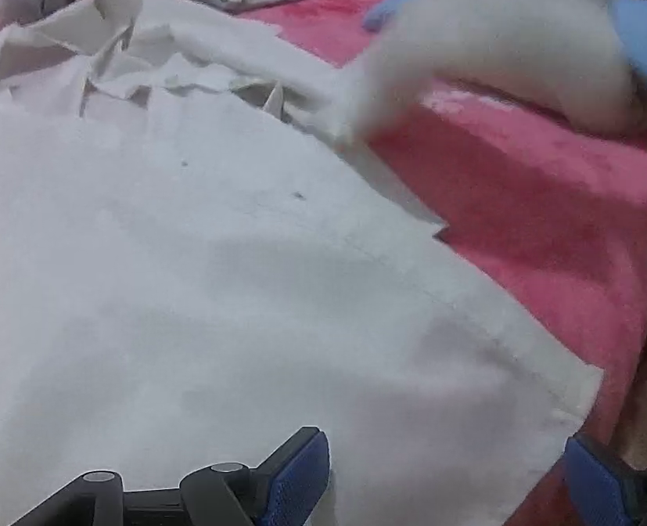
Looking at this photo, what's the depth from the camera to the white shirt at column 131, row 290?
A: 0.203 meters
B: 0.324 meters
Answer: A
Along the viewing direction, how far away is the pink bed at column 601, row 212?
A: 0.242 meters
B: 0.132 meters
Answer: A
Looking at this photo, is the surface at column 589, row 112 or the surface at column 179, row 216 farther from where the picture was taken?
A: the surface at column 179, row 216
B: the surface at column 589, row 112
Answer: B
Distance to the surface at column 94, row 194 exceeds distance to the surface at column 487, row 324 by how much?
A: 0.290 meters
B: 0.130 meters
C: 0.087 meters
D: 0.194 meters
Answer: C
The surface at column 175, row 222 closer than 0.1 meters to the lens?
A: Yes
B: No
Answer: B
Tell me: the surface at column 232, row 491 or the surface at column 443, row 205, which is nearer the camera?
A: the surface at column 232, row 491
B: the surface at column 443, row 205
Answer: A
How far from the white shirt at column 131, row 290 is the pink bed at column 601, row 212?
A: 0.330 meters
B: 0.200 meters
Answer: B
